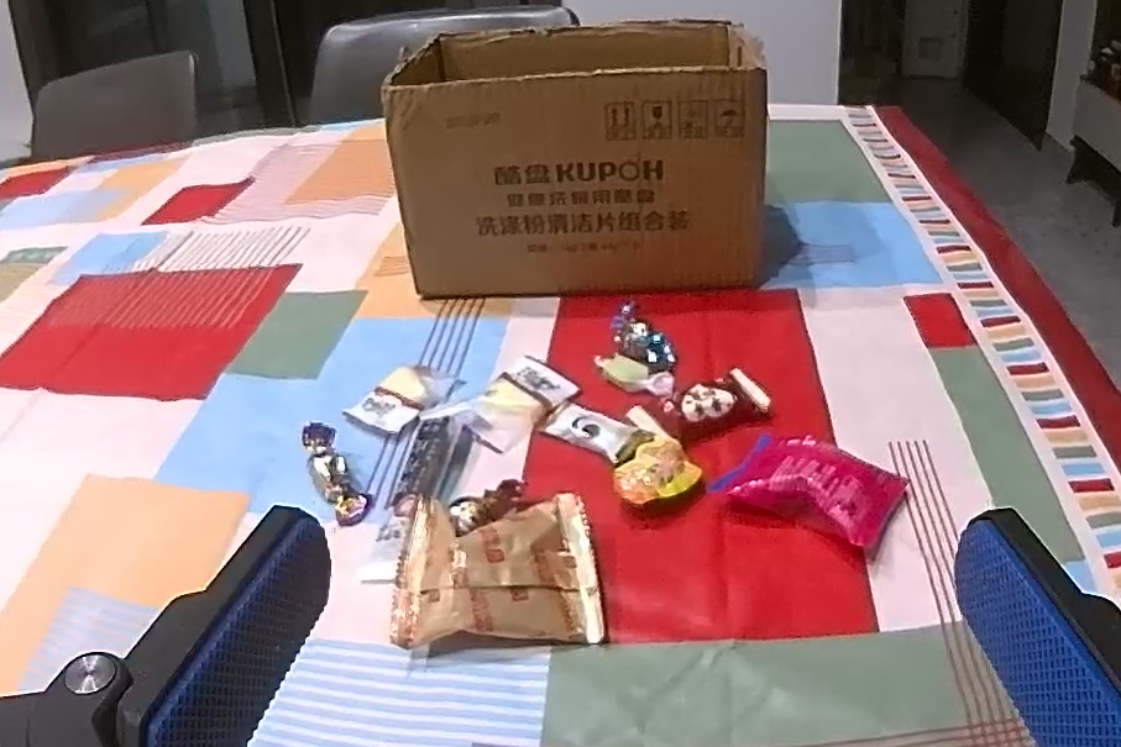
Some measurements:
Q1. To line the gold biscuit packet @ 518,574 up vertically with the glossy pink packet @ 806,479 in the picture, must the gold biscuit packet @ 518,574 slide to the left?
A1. No.

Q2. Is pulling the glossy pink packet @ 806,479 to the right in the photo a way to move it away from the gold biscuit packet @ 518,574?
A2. Yes.

